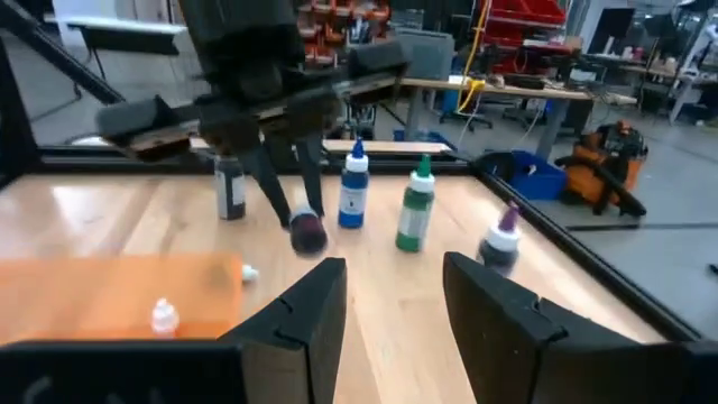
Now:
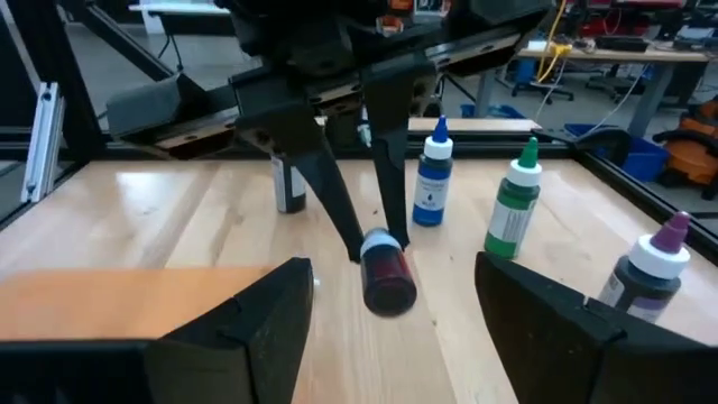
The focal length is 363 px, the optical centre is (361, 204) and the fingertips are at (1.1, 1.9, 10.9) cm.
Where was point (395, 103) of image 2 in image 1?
[312, 121]
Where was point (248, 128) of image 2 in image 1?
[206, 133]
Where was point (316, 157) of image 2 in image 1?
[257, 152]
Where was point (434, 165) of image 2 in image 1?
[354, 177]
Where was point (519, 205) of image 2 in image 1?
[419, 207]
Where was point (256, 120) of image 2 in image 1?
[214, 127]
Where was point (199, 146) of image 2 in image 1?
[161, 151]
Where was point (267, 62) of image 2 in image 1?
[222, 88]
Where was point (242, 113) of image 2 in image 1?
[204, 123]
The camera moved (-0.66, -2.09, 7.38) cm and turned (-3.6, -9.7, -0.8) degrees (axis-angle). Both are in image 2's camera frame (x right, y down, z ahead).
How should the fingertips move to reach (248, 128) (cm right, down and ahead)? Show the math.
Match in image 1: (206, 133)
Lens distortion: small
Without the rotation = (206, 133) rotated by (3.6, 9.7, 0.8) degrees = (274, 112)
Parallax in x = 274 - 248 = 26 px
Pixels from centre = 274 - 361 = -87 px
Depth = (focal length · move right - pixels from centre · move ahead) / parallax = (363 · (-0.66) - (-87) · 7.38) / 26 = (-239.58 - (-642.06)) / 26 = 402.48 / 26 = 15.5 cm
Right of the camera = (x - centre x) · depth / focal length = (248 - 361) · 15.5 / 363 = -4.8 cm
Down from the camera = (y - centre y) · depth / focal length = (128 - 204) · 15.5 / 363 = -3.2 cm
From the fingertips = (right, down, depth) - fingertips = (-4.8, -3.2, 15.5) - (1.1, 1.9, 10.9) = (-5.9, -5.1, 4.6) cm
Between the fingers? no
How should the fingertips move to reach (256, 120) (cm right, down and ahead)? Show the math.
Match in image 1: (214, 127)
Lens distortion: small
Without the rotation = (214, 127) rotated by (3.6, 9.7, 0.8) degrees = (281, 106)
Parallax in x = 281 - 256 = 25 px
Pixels from centre = 281 - 361 = -80 px
Depth = (focal length · move right - pixels from centre · move ahead) / parallax = (363 · (-0.66) - (-80) · 7.38) / 25 = (-239.58 - (-590.4)) / 25 = 350.82 / 25 = 14.0 cm
Right of the camera = (x - centre x) · depth / focal length = (256 - 361) · 14.0 / 363 = -4.0 cm
Down from the camera = (y - centre y) · depth / focal length = (120 - 204) · 14.0 / 363 = -3.2 cm
From the fingertips = (right, down, depth) - fingertips = (-4.0, -3.2, 14.0) - (1.1, 1.9, 10.9) = (-5.1, -5.1, 3.1) cm
Between the fingers? no
